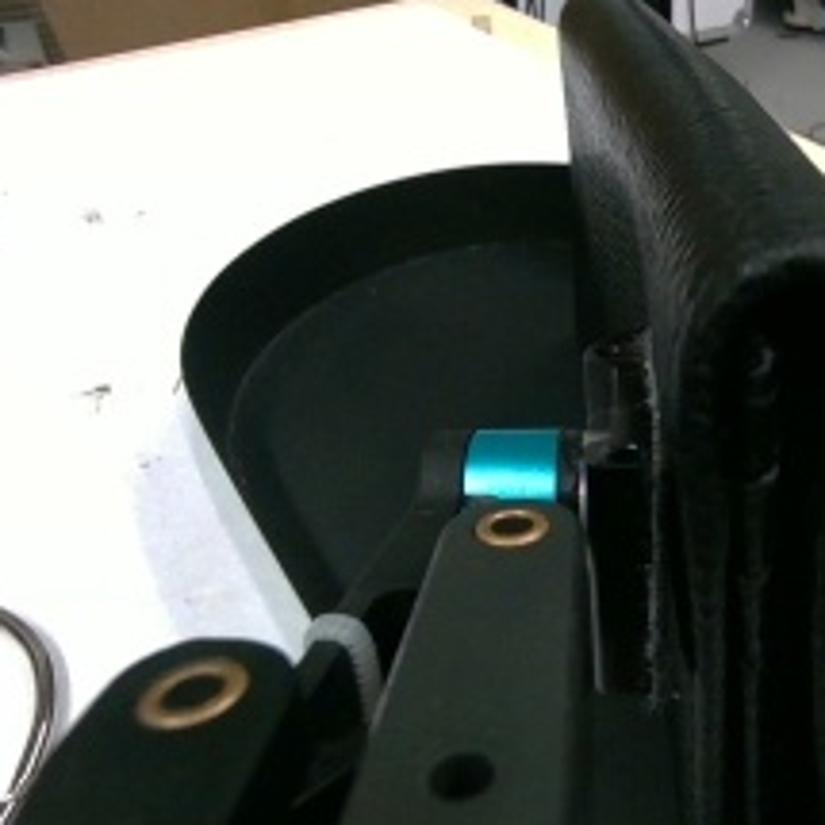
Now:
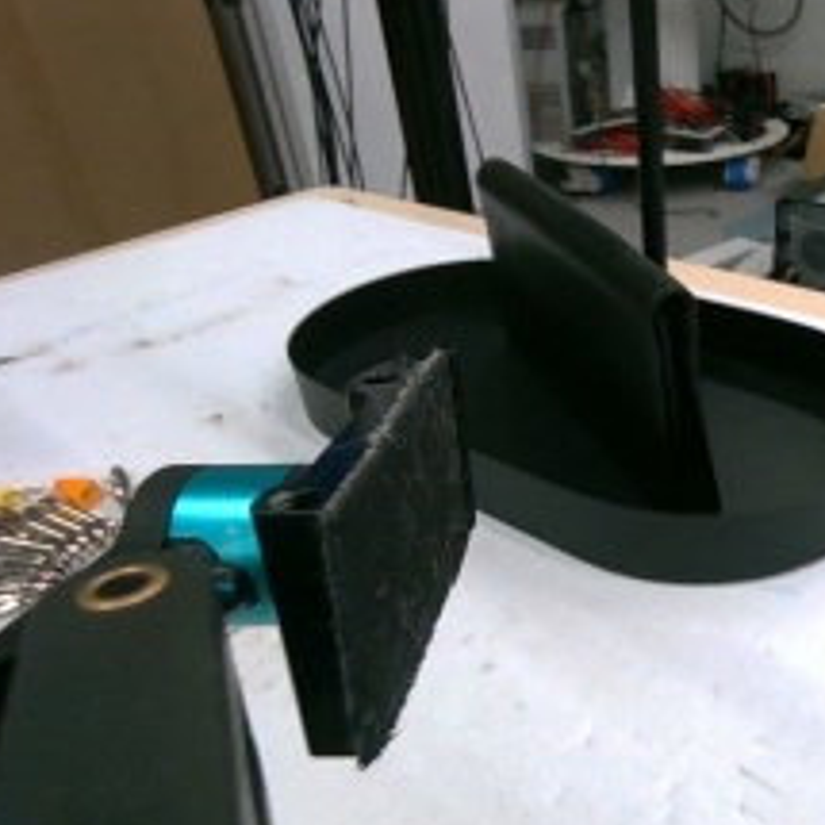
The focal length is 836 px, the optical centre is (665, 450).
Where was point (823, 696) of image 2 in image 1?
out of view
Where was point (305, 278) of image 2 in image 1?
[349, 141]
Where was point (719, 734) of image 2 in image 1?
out of view
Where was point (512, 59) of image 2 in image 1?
out of view
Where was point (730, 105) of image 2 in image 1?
out of view
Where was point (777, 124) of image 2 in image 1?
out of view
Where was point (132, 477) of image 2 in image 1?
out of view
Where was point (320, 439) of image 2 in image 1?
[211, 486]
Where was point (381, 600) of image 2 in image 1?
on the gripper
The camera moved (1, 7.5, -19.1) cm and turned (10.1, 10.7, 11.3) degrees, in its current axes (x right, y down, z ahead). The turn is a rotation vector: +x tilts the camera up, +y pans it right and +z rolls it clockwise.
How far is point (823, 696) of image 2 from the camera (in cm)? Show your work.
Match in image 1: out of view, so can't triangulate
Depth ≈ 23.8 cm
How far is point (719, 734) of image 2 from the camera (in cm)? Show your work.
Match in image 1: out of view, so can't triangulate
Depth ≈ 22.9 cm
